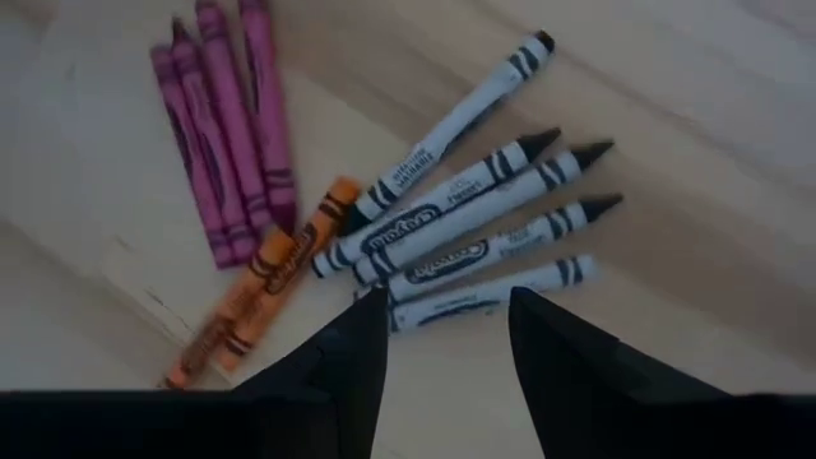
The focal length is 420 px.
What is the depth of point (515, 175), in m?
0.136
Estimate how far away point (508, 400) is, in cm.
14.2
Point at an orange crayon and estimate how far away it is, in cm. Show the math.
Position in the image: (315, 235)
Edges: (222, 366), (353, 181)
Size in the image = sqrt((353 - 222)^2 + (366 - 181)^2) = 227 px
Actual size ≈ 8.3 cm
Distance = focal length * actual size / size in the image = 420 * 8.3 / 227 = 15.4 cm
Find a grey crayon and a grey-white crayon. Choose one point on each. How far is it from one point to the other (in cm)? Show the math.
Grey crayon: pixel (559, 170), depth ≈ 13.1 cm
Grey-white crayon: pixel (511, 158), depth ≈ 13.2 cm
Difference across the image ≈ 1.5 cm
Depth difference = 13.2 - 13.1 = 0.1 cm
Straight-line distance = sqrt(difference across the image^2 + depth difference^2) = sqrt(1.5^2 + 0.1^2) = 1.5 cm
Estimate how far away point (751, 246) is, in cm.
12.9
